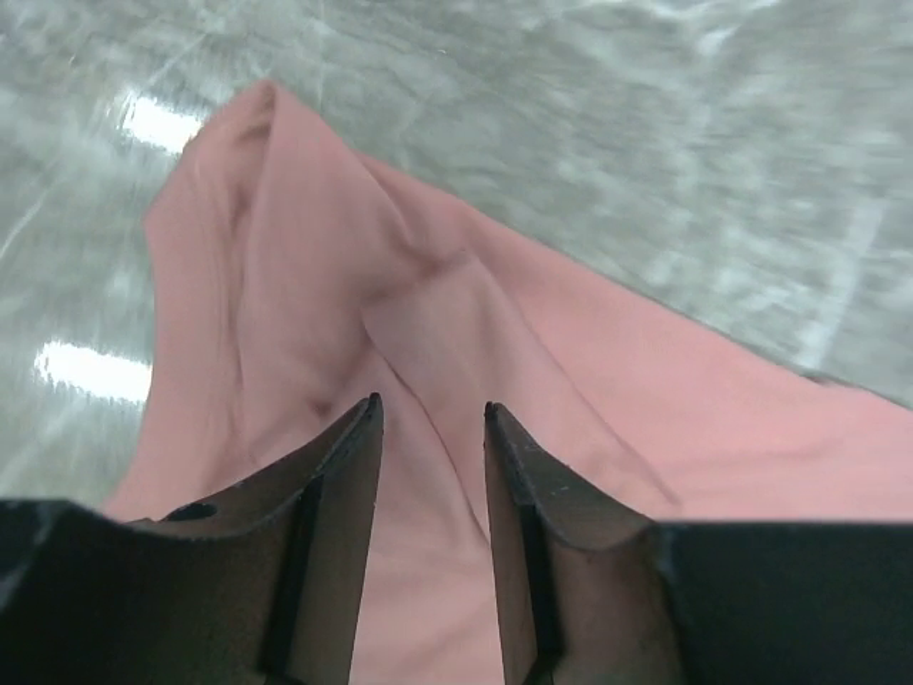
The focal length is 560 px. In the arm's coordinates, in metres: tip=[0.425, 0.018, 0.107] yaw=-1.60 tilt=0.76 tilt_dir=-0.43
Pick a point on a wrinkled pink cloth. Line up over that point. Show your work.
Wrinkled pink cloth: at (571, 371)
Spot straight below the gripper: (367, 348)
Gap right in the picture: about 0.098 m
Gap up in the picture: about -0.017 m
Picture right, in the arm's axes = (cos(yaw), sin(yaw)) = (cos(-1.60), sin(-1.60)) = (-0.029, -1.000)
Picture up, in the arm's axes = (-sin(yaw), cos(yaw)) = (1.000, -0.029)
Move = gap right * picture right + gap up * picture up = 0.098 * (-0.029, -1.000) + (-0.017) * (1.000, -0.029) = (-0.020, -0.098) m
Goal = tip + move = (0.425, 0.018) + (-0.020, -0.098) = (0.405, -0.080) m
Length of the move = sqrt((-0.020)^2 + (-0.098)^2) = 0.100 m
Lined up before the move (within 0.02 m)? 0.100 >= 0.02, so no
